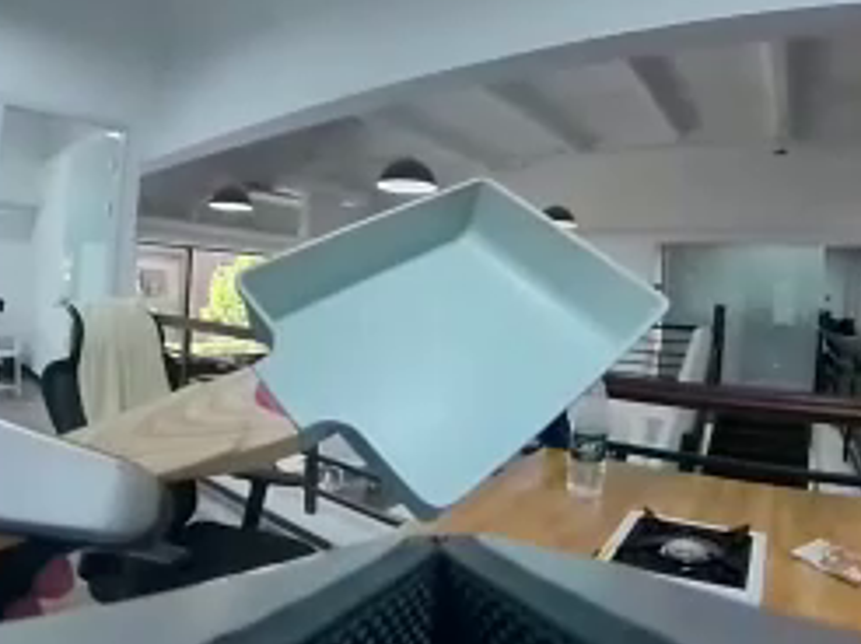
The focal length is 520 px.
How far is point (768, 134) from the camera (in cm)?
589.9
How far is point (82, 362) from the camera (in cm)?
118.2
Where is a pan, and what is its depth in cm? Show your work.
Location: (446, 316)
Edge pixels: (358, 224), (537, 431)
Size in pixels = √((537 − 358)² + (431 − 224)²) = 274 px
Actual size ≈ 15.8 cm
Distance = focal length × actual size ÷ size in pixels = 520 × 15.8 ÷ 274 = 30.0 cm
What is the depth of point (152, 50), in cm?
345.3
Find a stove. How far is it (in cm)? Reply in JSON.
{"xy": [687, 551], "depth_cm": 75.0}
